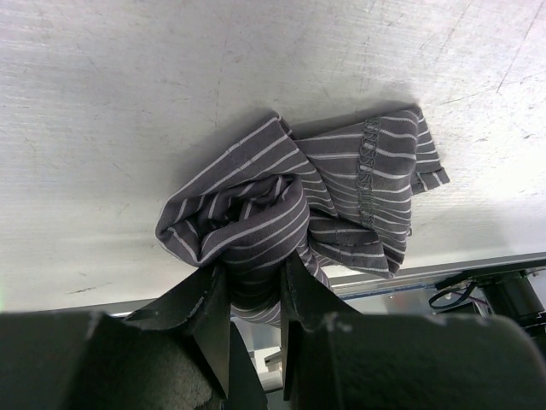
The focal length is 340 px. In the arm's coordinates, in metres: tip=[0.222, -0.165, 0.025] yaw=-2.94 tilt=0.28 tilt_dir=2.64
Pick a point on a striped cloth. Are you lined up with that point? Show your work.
Striped cloth: at (327, 196)
Where the gripper would land: (253, 213)
Offset right in the image ≈ 0.030 m
Offset up in the image ≈ 0.022 m
Image right, in the arm's axes = (cos(yaw), sin(yaw)) = (cos(-2.94), sin(-2.94)) = (-0.980, -0.200)
Image up, in the arm's axes = (-sin(yaw), cos(yaw)) = (0.200, -0.980)
Move = offset right * image right + offset up * image up = 0.030 * (-0.980, -0.200) + 0.022 * (0.200, -0.980) = (-0.025, -0.028) m
Goal = tip + move = (0.222, -0.165) + (-0.025, -0.028) = (0.197, -0.193) m
Distance to move = sqrt((-0.025)^2 + (-0.028)^2) = 0.038 m
Lined up (within 0.02 m)? 0.038 >= 0.02, so no
